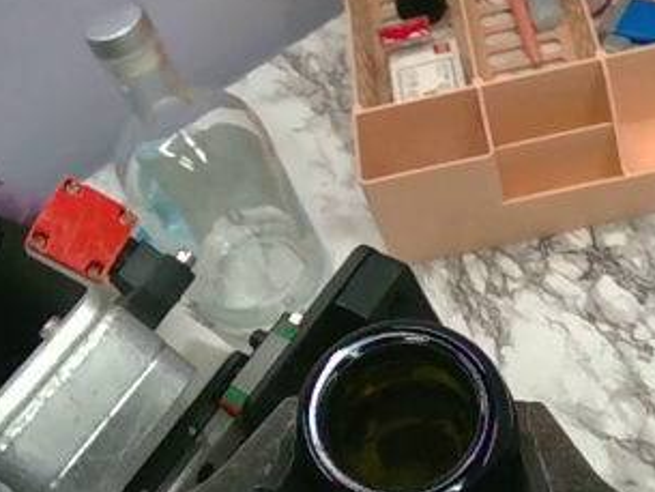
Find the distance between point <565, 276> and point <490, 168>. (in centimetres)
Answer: 9.1 centimetres
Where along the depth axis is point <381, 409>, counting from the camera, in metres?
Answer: 0.132 metres
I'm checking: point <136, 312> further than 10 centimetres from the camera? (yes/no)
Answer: yes
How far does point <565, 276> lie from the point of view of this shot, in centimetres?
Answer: 59.2 centimetres
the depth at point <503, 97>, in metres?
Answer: 0.598 metres
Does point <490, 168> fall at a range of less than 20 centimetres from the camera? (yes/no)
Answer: no
